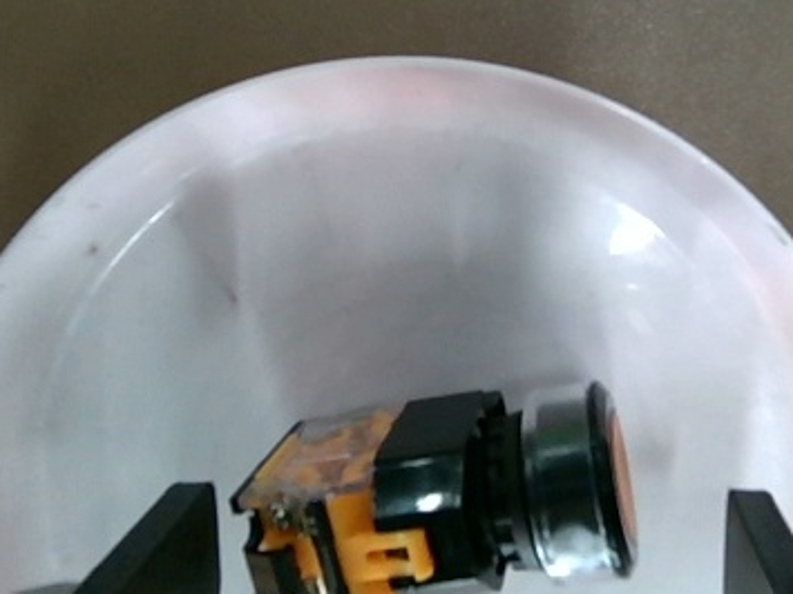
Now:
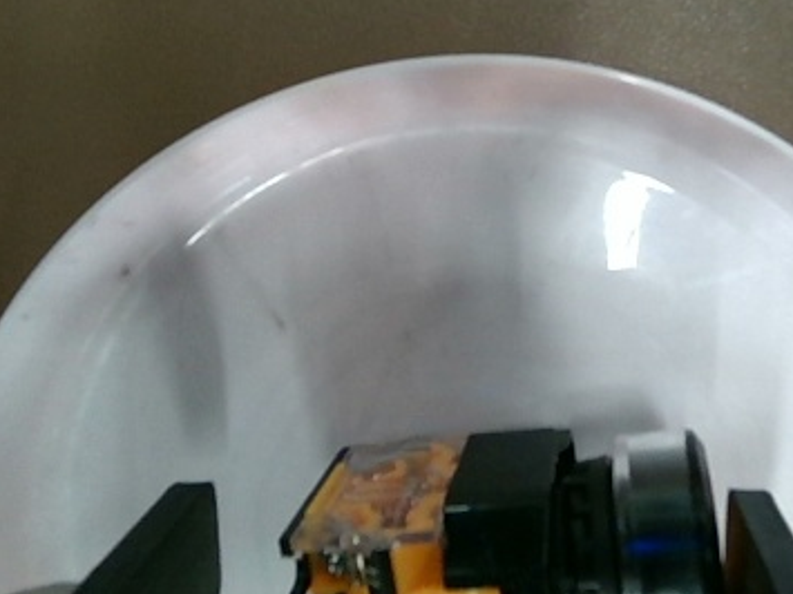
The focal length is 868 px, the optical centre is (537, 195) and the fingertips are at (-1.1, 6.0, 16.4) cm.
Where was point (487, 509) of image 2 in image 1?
[413, 461]
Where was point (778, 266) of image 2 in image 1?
[691, 256]
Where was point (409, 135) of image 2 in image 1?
[350, 129]
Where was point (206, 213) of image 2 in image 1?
[165, 196]
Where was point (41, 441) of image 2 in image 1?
[16, 403]
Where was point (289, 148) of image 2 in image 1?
[241, 138]
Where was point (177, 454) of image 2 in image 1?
[141, 418]
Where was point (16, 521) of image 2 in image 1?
out of view
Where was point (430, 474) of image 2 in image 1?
[369, 437]
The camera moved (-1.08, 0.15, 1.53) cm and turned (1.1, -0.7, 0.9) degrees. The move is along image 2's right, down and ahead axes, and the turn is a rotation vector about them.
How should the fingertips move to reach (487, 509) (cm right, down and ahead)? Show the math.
Same point in image 1: (413, 461)
Lens distortion: small
Without the rotation = (413, 461) rotated by (-1.1, 0.7, -0.9) degrees = (427, 481)
Parallax in x = 427 - 487 = -60 px
Pixels from centre = 427 - 537 = -110 px
Depth = (focal length * move right - pixels from centre * move ahead) / parallax = (868 * (-1.08) - (-110) * 1.53) / (-60) = (-937.44 - (-168.3)) / (-60) = -769.14 / (-60) = 12.8 cm
Right of the camera = (x - centre x) * depth / focal length = (487 - 537) * 12.8 / 868 = -0.7 cm
Down from the camera = (y - centre y) * depth / focal length = (509 - 195) * 12.8 / 868 = 4.6 cm
From the fingertips = (right, down, depth) - fingertips = (-0.7, 4.6, 12.8) - (-1.1, 6.0, 16.4) = (0.4, -1.4, -3.6) cm
Between the fingers? maybe
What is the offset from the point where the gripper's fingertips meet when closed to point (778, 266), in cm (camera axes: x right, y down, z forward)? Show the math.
Same point in image 1: (691, 256)
Lens distortion: small
Without the rotation = (691, 256) rotated by (-1.1, 0.7, -0.9) degrees = (703, 270)
Parallax in x = 703 - 778 = -75 px
Pixels from centre = 703 - 537 = 166 px
Depth = (focal length * move right - pixels from centre * move ahead) / parallax = (868 * (-1.08) - 166 * 1.53) / (-75) = (-937.44 - 253.98) / (-75) = -1191.42 / (-75) = 15.9 cm
Right of the camera = (x - centre x) * depth / focal length = (778 - 537) * 15.9 / 868 = 4.4 cm
Down from the camera = (y - centre y) * depth / focal length = (266 - 195) * 15.9 / 868 = 1.3 cm
From the fingertips = (right, down, depth) - fingertips = (4.4, 1.3, 15.9) - (-1.1, 6.0, 16.4) = (5.5, -4.7, -0.5) cm
Between the fingers? no
